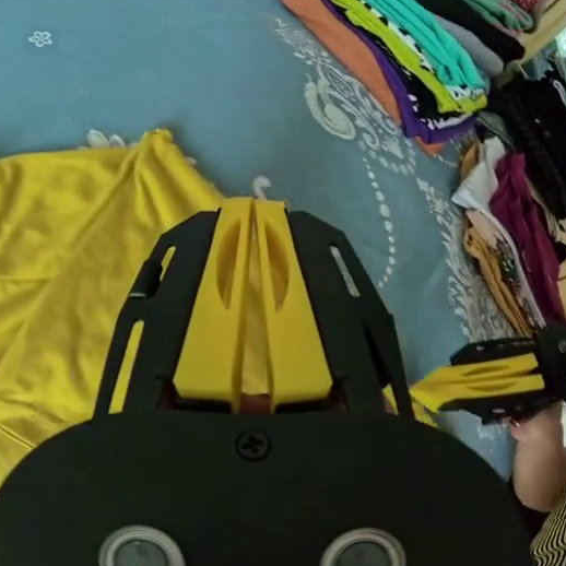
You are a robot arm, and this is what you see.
> how much further is pixel 327,10 than pixel 295,101 from the cam
A: 31.2 centimetres
B: 6.4 centimetres
C: 18.4 centimetres
D: 10.8 centimetres
B: 6.4 centimetres
> what depth is pixel 143,377 at
A: 22.7 centimetres
B: 6.7 centimetres
C: 15.1 centimetres
D: 10.0 centimetres
B: 6.7 centimetres
> In this image, which is closer: pixel 67,224 or pixel 398,208?
A: pixel 67,224
B: pixel 398,208
A: pixel 67,224
